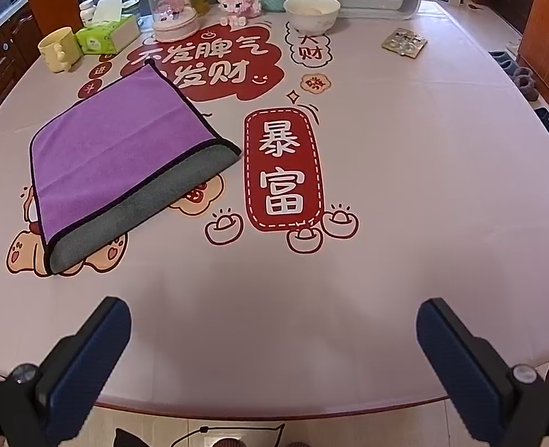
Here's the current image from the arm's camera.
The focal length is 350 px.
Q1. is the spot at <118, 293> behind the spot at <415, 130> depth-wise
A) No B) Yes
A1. A) No

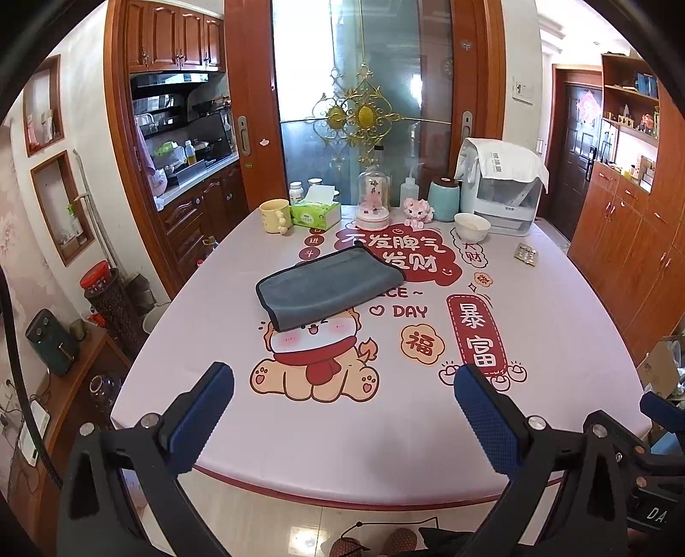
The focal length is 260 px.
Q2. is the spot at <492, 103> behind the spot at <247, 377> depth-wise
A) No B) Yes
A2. B) Yes

